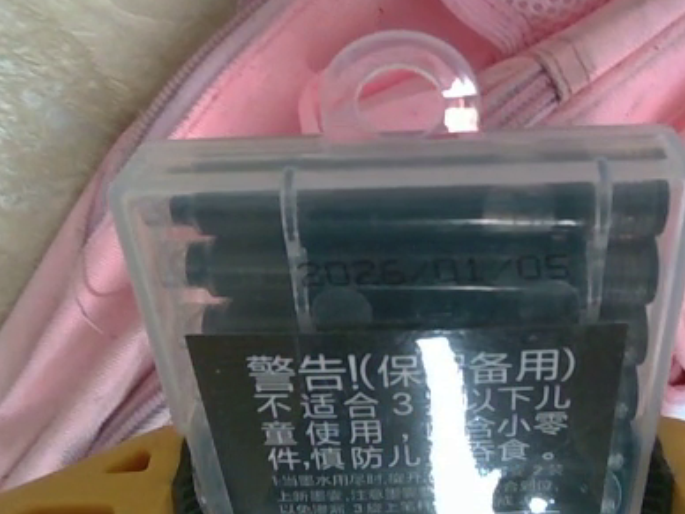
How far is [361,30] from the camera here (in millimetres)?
149

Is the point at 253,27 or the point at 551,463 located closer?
the point at 551,463

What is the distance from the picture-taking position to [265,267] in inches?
2.62

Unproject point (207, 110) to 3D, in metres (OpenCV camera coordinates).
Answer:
(-0.029, -0.032, 0.151)

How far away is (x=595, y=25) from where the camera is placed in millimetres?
136

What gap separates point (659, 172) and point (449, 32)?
0.093 m

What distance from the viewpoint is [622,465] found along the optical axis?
0.252 ft

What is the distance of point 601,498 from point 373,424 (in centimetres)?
2.9

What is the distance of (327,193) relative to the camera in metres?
0.063

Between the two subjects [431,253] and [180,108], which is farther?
[180,108]

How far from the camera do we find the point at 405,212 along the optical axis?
0.063 meters

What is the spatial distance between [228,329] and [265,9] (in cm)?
9.8

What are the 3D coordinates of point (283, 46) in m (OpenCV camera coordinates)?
(-0.013, -0.046, 0.148)

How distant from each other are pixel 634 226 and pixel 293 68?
0.343 ft

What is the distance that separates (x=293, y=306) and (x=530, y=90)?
0.090 meters

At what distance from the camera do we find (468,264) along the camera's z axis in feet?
0.212

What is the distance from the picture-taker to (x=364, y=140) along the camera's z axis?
0.069m

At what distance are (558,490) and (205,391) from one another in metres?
0.041

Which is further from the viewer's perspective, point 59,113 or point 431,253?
point 59,113

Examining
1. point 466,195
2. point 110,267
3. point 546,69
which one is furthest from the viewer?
point 110,267

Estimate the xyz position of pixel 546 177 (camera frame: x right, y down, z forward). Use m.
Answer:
(0.019, -0.007, 0.062)

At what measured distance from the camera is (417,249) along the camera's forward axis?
0.211 ft

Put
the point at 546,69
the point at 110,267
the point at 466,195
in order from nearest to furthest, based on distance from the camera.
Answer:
the point at 466,195 < the point at 546,69 < the point at 110,267
